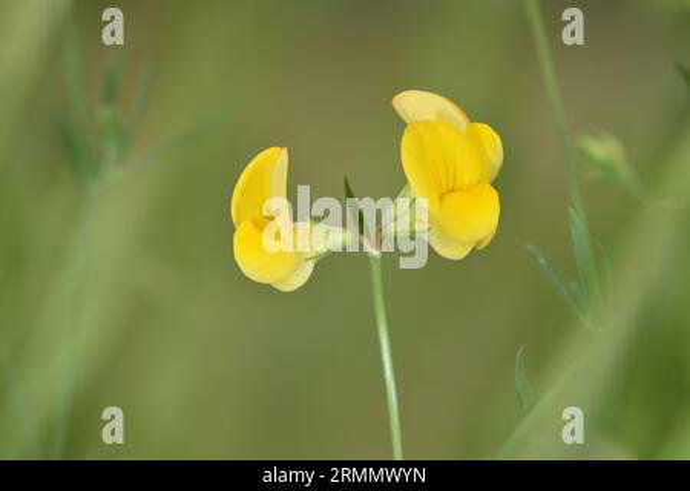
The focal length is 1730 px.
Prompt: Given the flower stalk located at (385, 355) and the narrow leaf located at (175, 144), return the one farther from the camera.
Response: The narrow leaf is the more distant one.

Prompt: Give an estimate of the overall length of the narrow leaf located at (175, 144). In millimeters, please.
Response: close to 13 mm

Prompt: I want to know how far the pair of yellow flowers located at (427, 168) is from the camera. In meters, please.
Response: The depth is 0.162 m.

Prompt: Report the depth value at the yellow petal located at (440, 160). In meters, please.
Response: Roughly 0.162 m from the viewpoint.

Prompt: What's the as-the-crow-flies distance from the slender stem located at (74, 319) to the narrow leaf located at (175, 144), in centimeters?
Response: Best guess: 2.6 cm.

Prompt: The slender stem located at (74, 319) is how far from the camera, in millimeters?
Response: Maybe 219 mm.

